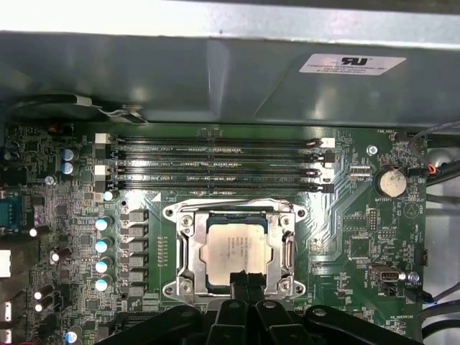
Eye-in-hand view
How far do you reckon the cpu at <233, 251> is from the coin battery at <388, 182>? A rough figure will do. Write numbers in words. Twelve centimetres.
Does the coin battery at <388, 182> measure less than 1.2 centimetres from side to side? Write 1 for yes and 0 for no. 0
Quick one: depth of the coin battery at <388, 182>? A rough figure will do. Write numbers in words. Twenty-one centimetres.
